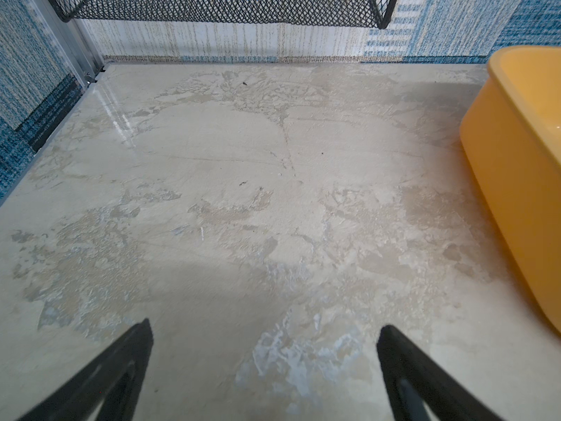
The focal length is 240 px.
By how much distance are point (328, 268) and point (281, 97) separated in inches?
8.44

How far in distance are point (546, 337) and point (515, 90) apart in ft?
0.517

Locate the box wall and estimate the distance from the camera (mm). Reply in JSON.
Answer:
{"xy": [524, 218], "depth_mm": 167}

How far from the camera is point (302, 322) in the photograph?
0.154 m

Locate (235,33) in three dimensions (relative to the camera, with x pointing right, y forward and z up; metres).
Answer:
(-0.067, 0.339, 0.245)

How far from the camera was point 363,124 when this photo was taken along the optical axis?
10.53 inches

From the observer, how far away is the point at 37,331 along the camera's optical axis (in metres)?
0.142

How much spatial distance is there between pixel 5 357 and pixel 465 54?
61.0 cm

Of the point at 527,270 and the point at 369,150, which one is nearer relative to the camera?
the point at 527,270

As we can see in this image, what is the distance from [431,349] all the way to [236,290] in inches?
4.94

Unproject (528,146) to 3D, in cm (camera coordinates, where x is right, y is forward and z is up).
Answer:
(16.1, 16.2, 3.9)

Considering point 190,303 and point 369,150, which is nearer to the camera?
point 190,303

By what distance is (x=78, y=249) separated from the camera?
0.173 metres

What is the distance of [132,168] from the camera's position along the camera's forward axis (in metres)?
0.220

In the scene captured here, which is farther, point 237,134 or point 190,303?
point 237,134

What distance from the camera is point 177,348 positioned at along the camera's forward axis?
0.467ft

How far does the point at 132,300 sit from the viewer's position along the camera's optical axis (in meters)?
0.156

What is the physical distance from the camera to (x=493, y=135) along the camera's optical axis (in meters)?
0.194
